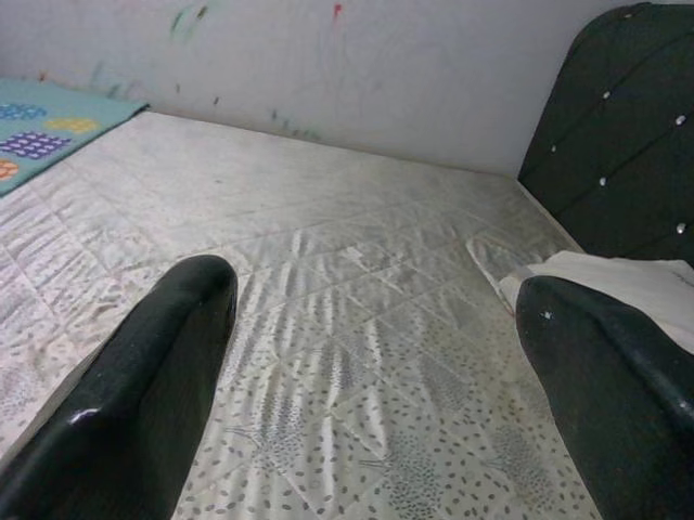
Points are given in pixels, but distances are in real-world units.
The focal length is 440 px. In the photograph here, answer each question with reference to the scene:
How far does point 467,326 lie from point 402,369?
17.6 cm

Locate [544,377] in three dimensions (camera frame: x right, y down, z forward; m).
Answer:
(0.040, 0.024, 0.090)

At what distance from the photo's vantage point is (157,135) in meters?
1.173

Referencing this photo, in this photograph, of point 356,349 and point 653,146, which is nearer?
point 356,349

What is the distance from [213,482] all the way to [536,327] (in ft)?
1.393

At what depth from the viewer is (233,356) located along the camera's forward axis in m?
0.567

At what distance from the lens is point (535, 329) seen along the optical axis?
93mm

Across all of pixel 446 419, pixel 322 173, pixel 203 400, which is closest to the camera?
pixel 203 400

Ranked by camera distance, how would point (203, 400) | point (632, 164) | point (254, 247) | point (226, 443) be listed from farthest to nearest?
point (632, 164) → point (254, 247) → point (226, 443) → point (203, 400)

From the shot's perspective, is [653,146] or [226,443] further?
[653,146]

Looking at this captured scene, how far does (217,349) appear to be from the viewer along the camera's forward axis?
0.090 m

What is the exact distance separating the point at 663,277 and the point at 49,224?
0.990 metres

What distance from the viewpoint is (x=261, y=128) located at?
54.64 inches

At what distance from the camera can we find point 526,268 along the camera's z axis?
31.46 inches

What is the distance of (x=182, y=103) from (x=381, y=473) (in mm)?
1254

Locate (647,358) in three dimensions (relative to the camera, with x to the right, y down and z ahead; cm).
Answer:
(4.4, 1.5, 6.6)

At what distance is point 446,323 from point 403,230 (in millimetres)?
315

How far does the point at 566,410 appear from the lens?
8.2cm

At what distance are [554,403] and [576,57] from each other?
140.8 cm

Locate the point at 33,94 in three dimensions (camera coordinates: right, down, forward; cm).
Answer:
(-87.6, -45.1, 121.7)

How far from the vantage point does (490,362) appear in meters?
0.663

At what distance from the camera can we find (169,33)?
1.258 meters

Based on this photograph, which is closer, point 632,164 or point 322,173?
point 632,164
